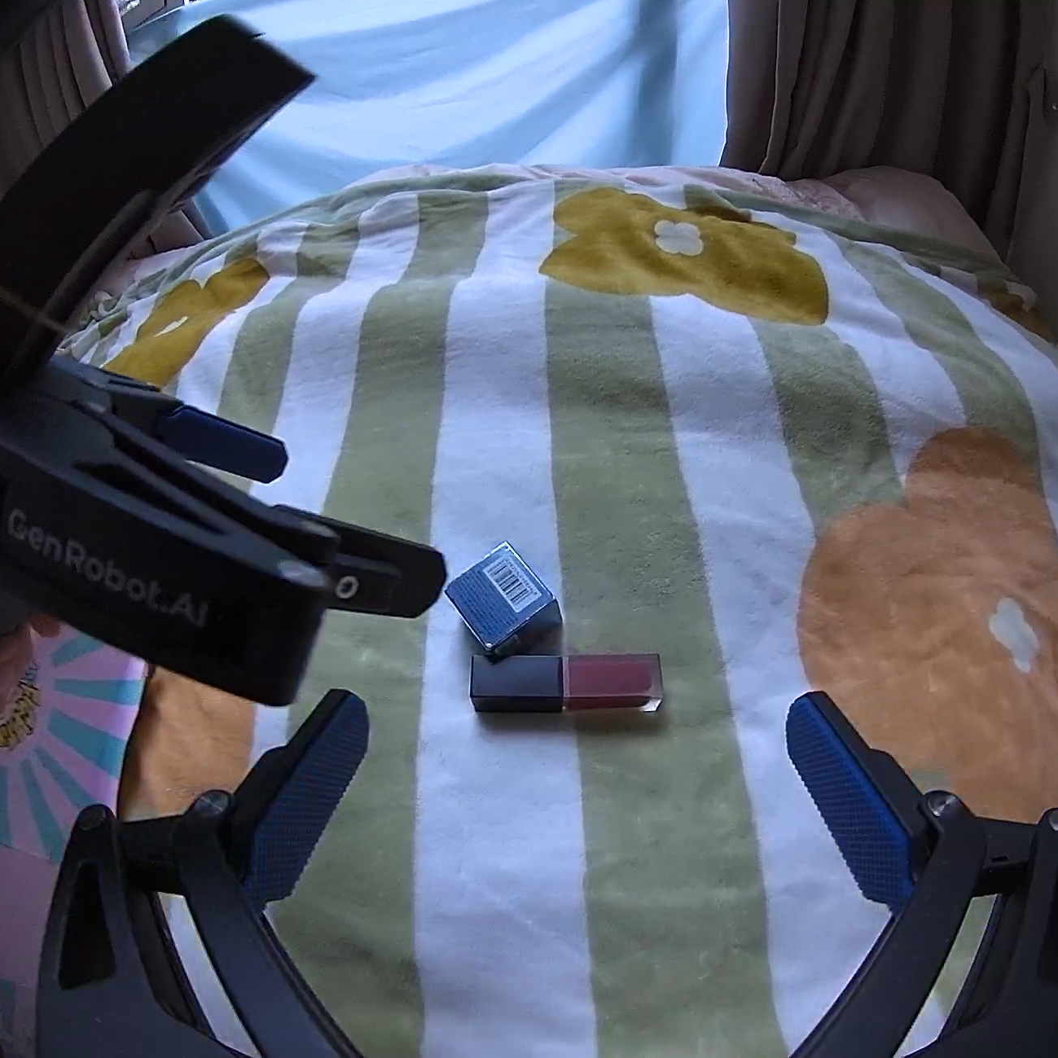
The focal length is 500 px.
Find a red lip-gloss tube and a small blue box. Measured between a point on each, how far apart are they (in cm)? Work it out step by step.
Red lip-gloss tube: at (583, 681), depth ≈ 20.8 cm
Small blue box: at (502, 600), depth ≈ 21.5 cm
Offset across the image ≈ 4.9 cm
Depth offset = 21.5 - 20.8 = 0.7 cm
Straight-line distance = √(offset across the image² + depth offset²) = √(4.9² + 0.7²) = 4.9 cm
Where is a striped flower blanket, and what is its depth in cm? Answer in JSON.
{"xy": [783, 449], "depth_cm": 27.4}
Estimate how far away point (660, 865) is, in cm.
17.2
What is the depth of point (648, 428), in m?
0.29
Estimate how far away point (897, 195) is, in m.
0.46
